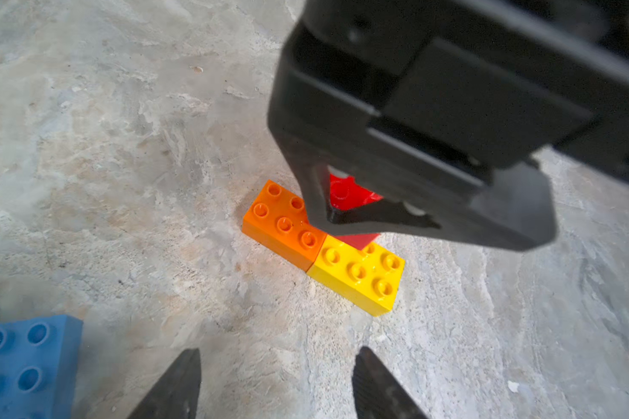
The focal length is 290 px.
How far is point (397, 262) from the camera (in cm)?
16.8
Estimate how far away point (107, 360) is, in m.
0.14
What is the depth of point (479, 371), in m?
0.16
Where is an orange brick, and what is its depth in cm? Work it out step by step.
Location: (276, 223)
Edges: (253, 203), (321, 246)
Span in pixels = sqrt((321 - 253)^2 + (246 - 203)^2) = 80 px
True span: about 4.6 cm
Depth = focal length * true span / span in pixels = 290 * 4.6 / 80 = 16.7 cm
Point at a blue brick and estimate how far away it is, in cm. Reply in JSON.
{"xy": [23, 378], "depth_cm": 12.0}
